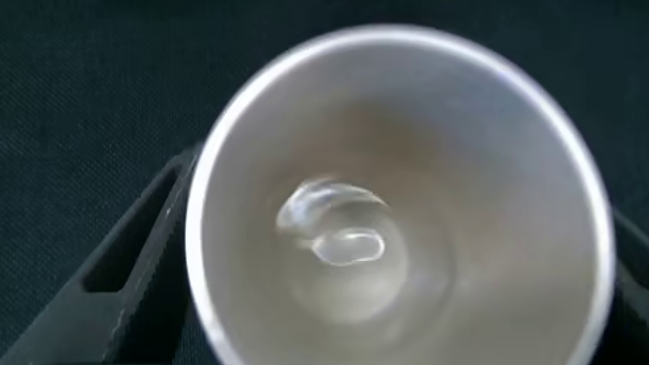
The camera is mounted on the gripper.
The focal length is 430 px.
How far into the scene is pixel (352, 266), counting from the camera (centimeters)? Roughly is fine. 13 cm, roughly.
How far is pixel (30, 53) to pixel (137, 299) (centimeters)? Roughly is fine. That's roughly 17 cm.
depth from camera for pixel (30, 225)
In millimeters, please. Maybe 168 mm.
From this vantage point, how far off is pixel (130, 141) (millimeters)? It's about 180 mm away.
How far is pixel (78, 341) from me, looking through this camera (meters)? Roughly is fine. I'd estimate 0.07 m.
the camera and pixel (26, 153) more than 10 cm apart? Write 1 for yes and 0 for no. 1
